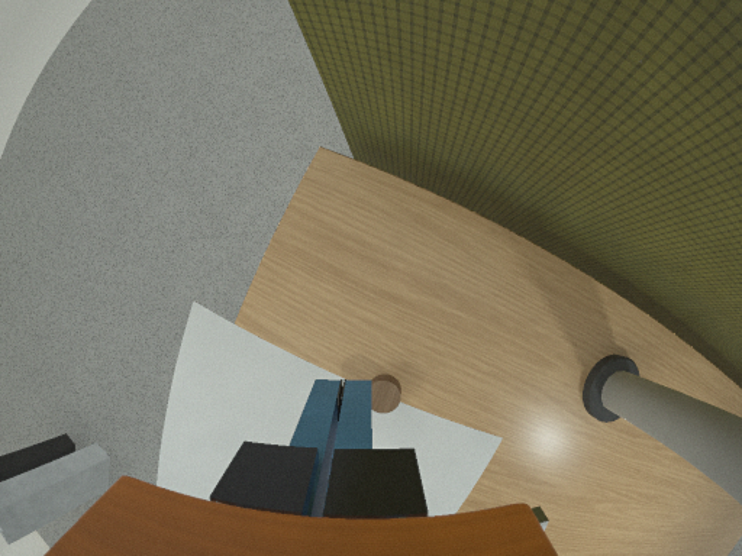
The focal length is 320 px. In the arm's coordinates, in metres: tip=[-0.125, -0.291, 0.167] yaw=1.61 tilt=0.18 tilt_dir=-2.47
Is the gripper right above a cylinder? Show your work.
Cylinder: at (386, 393)
Going straight down, the gripper lands at: (382, 331)
Error right in the picture ≈ 0.006 m
Error up in the picture ≈ -0.064 m
Picture right, in the arm's axes = (cos(yaw), sin(yaw)) = (cos(1.61), sin(1.61)) = (-0.039, 0.999)
Picture up, in the arm's axes = (-sin(yaw), cos(yaw)) = (-0.999, -0.039)
Move = error right * picture right + error up * picture up = 0.006 * (-0.039, 0.999) + (-0.064) * (-0.999, -0.039) = (0.064, 0.008) m
New position = tip + move = (-0.125, -0.291) + (0.064, 0.008) = (-0.061, -0.283) m
Length of the move = sqrt(0.064^2 + 0.008^2) = 0.064 m
Lined up (within 0.02 m)? 0.064 >= 0.02, so no
